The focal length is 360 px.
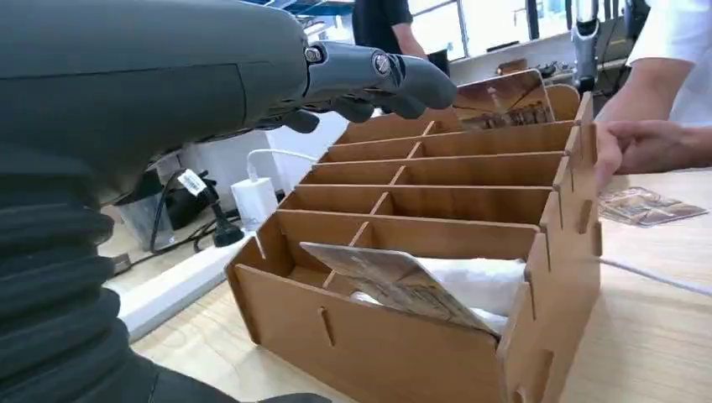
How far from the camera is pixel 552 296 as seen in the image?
163mm

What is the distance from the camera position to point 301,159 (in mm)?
500

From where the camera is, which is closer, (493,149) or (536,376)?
(536,376)

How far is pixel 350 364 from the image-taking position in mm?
199

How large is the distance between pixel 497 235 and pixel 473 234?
0.040 ft

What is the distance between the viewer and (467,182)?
0.225 m

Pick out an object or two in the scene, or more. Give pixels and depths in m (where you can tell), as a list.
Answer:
- brown slotted card box (437, 252): 0.198 m
- patterned card (395, 281)

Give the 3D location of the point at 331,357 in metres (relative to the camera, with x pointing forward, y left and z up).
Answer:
(0.211, 0.018, -0.090)

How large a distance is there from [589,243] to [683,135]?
390mm

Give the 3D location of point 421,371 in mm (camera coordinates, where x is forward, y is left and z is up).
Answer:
(160, -27, -75)

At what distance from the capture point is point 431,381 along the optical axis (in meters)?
0.159

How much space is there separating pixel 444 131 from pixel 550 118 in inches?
3.25

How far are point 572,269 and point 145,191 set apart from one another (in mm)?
627

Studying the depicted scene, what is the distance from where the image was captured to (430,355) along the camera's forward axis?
15.2 centimetres

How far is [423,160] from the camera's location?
238 millimetres

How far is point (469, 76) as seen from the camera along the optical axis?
9.107 feet

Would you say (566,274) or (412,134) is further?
(412,134)

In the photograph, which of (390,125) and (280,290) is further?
(390,125)
